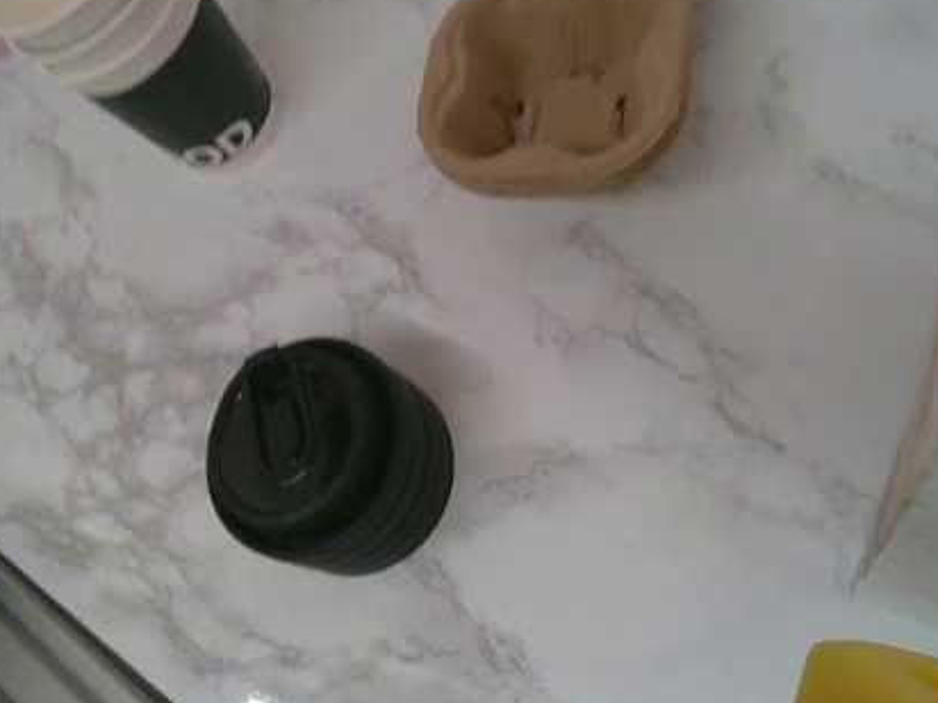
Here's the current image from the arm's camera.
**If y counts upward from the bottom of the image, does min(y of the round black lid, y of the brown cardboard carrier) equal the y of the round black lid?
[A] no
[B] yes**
[B] yes

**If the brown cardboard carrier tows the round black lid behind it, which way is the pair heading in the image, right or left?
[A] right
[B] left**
[A] right

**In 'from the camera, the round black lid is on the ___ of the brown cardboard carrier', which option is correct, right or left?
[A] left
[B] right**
[A] left

